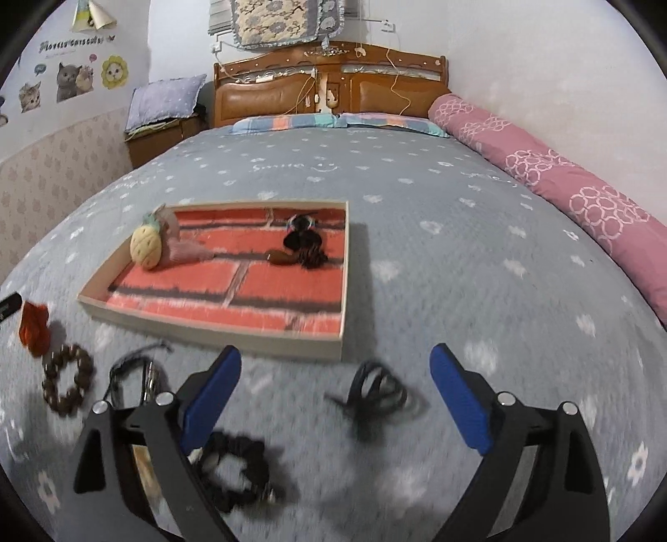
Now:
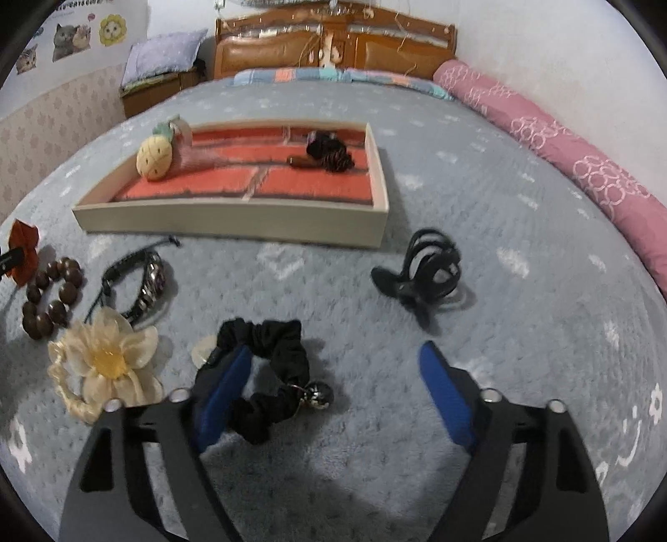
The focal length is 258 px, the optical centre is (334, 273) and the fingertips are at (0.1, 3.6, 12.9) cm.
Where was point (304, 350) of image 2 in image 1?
[264, 461]
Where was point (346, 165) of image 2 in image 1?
[319, 261]
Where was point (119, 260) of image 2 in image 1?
[122, 360]
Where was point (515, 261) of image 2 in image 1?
[483, 356]
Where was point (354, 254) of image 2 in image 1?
[318, 368]
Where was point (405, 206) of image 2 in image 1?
[375, 305]
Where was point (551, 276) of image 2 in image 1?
[524, 364]
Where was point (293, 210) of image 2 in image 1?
[261, 338]
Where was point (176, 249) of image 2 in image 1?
[168, 355]
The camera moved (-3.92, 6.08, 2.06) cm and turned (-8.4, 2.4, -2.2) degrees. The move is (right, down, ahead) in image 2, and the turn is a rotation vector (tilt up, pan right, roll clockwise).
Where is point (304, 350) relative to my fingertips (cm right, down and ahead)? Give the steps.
In image 1: (264, 461)
Lens distortion: too large to triangulate
Depth: about 12.0 cm
Right of the camera: about -1.5 cm
Down from the camera: about 3.7 cm
Offset = (right, down, depth) - fingertips = (-1.5, 3.7, 12.0) - (0.1, 3.6, 12.9) = (-1.6, 0.1, -0.9) cm
Would the fingertips close on that exact spot? yes
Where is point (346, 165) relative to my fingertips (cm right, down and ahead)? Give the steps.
In image 1: (319, 261)
Lens distortion: too large to triangulate
Depth: about 26.4 cm
Right of the camera: about 1.3 cm
Down from the camera: about -11.9 cm
Offset = (right, down, depth) - fingertips = (1.3, -11.9, 26.4) - (0.1, 3.6, 12.9) = (1.2, -15.5, 13.5) cm
Would the fingertips close on that exact spot? no
